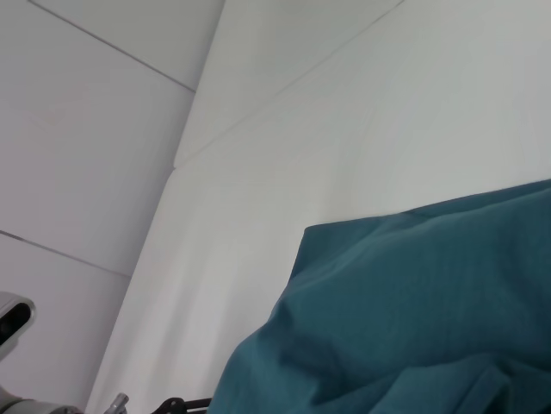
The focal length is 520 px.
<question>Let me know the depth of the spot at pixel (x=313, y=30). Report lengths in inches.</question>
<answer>25.0 inches</answer>
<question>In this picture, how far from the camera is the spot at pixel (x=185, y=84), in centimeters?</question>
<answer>105.6 centimeters</answer>
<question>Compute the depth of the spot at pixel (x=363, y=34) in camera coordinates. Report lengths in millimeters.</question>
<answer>518 millimeters</answer>
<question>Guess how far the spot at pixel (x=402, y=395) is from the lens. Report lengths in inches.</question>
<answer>9.3 inches</answer>
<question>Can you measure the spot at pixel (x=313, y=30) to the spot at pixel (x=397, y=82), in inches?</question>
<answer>9.4 inches</answer>
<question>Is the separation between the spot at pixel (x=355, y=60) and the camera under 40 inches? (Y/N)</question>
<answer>Y</answer>
